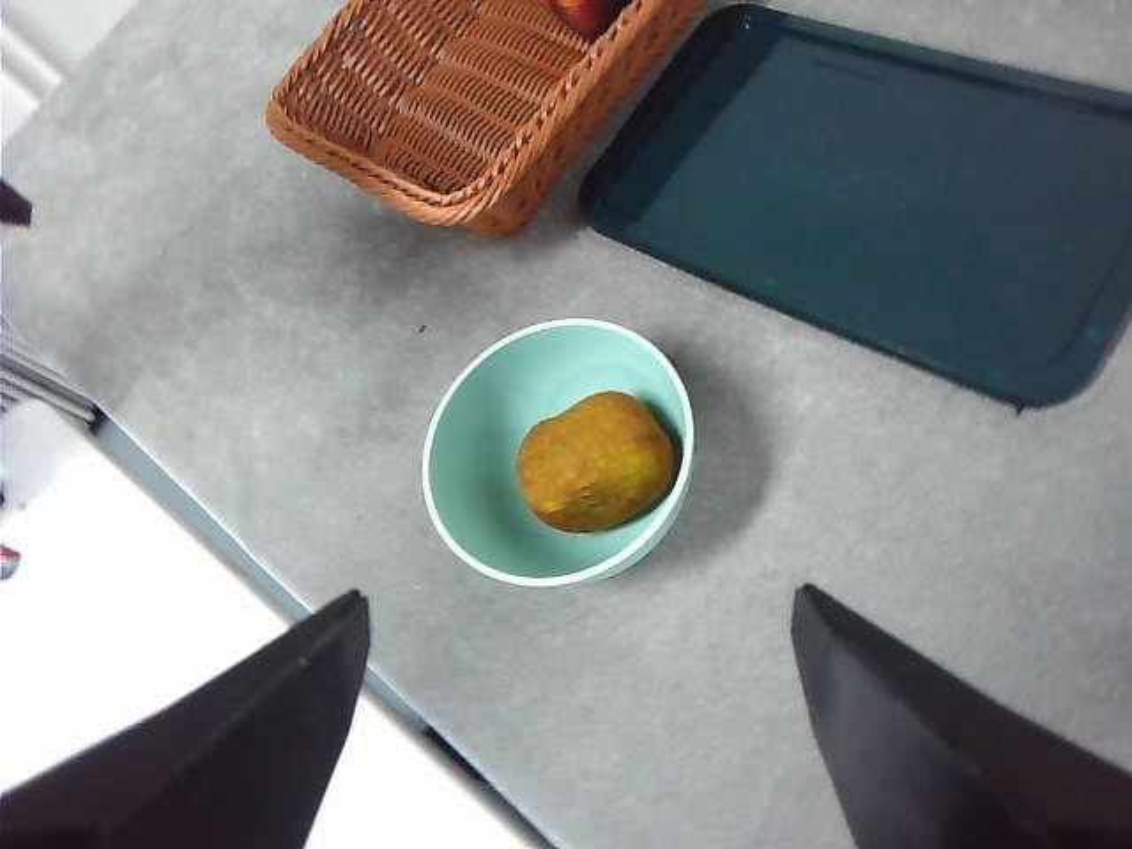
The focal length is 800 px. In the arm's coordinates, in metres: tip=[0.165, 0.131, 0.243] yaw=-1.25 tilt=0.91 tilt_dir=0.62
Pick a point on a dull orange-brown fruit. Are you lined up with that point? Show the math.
Dull orange-brown fruit: at (596, 462)
Where the gripper would land if lowered straight down: (781, 756)
Offset right in the picture: about -0.057 m
Offset up in the picture: about 0.111 m
Picture right, in the arm's axes = (cos(yaw), sin(yaw)) = (cos(-1.25), sin(-1.25)) = (0.315, -0.949)
Picture up, in the arm's axes = (-sin(yaw), cos(yaw)) = (0.949, 0.315)
Move = offset right * picture right + offset up * picture up = -0.057 * (0.315, -0.949) + 0.111 * (0.949, 0.315) = (0.087, 0.089) m
Goal = tip + move = (0.165, 0.131) + (0.087, 0.089) = (0.252, 0.220) m
Length of the move = sqrt(0.087^2 + 0.089^2) = 0.124 m
Lined up (within 0.02 m)? 0.124 >= 0.02, so no
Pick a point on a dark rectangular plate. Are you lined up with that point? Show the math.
Dark rectangular plate: at (885, 195)
Where the gripper would land if lowered straight down: (781, 756)
Offset right in the picture: about 0.079 m
Offset up in the picture: about 0.249 m
Picture right, in the arm's axes = (cos(yaw), sin(yaw)) = (cos(-1.25), sin(-1.25)) = (0.315, -0.949)
Picture up, in the arm's axes = (-sin(yaw), cos(yaw)) = (0.949, 0.315)
Move = offset right * picture right + offset up * picture up = 0.079 * (0.315, -0.949) + 0.249 * (0.949, 0.315) = (0.261, 0.003) m
Goal = tip + move = (0.165, 0.131) + (0.261, 0.003) = (0.426, 0.134) m
Length of the move = sqrt(0.261^2 + 0.003^2) = 0.261 m
Lined up (within 0.02 m)? 0.261 >= 0.02, so no
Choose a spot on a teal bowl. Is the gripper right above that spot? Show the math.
Teal bowl: at (474, 451)
Where the gripper would land if lowered straight down: (781, 756)
Offset right in the picture: about -0.120 m
Offset up in the picture: about 0.130 m
Picture right, in the arm's axes = (cos(yaw), sin(yaw)) = (cos(-1.25), sin(-1.25)) = (0.315, -0.949)
Picture up, in the arm's axes = (-sin(yaw), cos(yaw)) = (0.949, 0.315)
Move = offset right * picture right + offset up * picture up = -0.120 * (0.315, -0.949) + 0.130 * (0.949, 0.315) = (0.086, 0.155) m
Goal = tip + move = (0.165, 0.131) + (0.086, 0.155) = (0.251, 0.286) m
Length of the move = sqrt(0.086^2 + 0.155^2) = 0.177 m
Lined up (within 0.02 m)? 0.177 >= 0.02, so no
